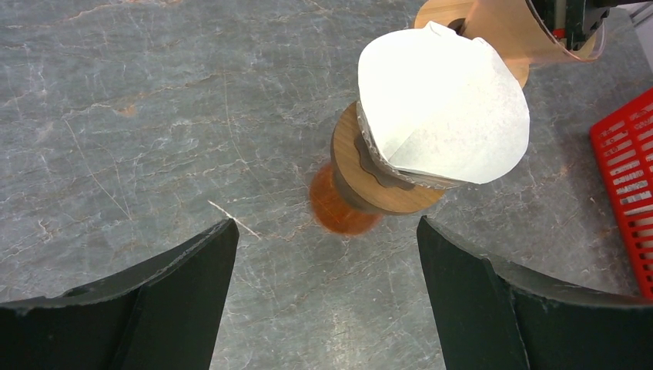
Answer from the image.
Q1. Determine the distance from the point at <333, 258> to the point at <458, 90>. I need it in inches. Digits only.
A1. 9.1

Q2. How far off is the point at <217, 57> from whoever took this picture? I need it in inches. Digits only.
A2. 15.8

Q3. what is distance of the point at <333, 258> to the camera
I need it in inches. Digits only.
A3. 14.3

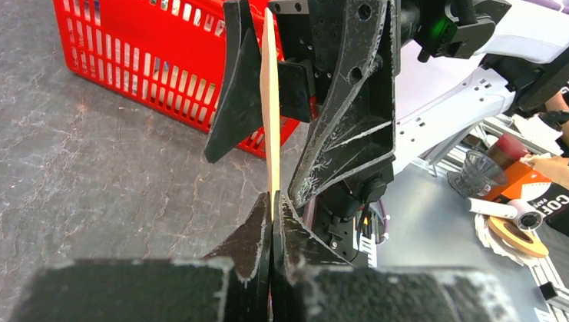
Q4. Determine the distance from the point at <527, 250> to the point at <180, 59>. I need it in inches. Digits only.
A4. 30.1

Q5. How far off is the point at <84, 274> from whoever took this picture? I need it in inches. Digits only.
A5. 1.3

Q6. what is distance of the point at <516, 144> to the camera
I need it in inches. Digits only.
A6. 31.6

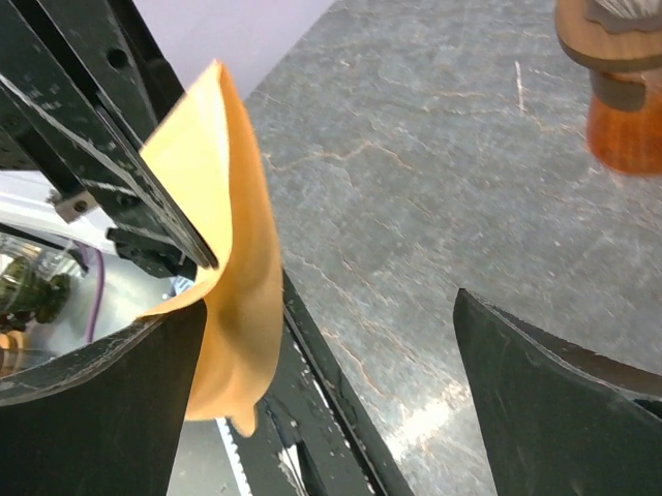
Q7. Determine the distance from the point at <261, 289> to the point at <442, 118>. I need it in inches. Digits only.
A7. 15.3

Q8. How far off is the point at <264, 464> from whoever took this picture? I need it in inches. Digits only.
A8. 17.0

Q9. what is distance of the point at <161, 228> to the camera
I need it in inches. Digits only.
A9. 7.4

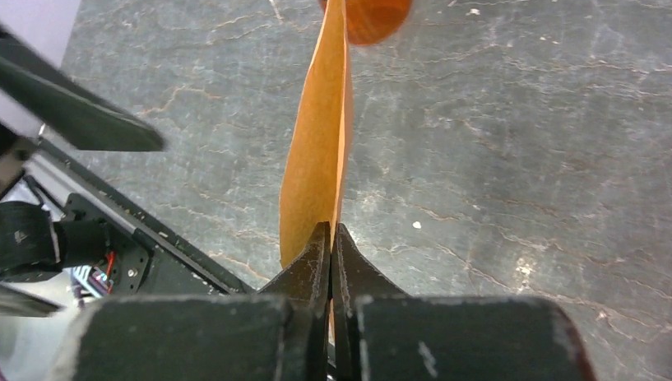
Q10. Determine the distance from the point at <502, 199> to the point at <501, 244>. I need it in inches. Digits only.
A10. 1.5

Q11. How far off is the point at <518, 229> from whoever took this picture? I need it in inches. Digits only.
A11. 11.8

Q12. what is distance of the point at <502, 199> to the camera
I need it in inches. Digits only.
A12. 12.0

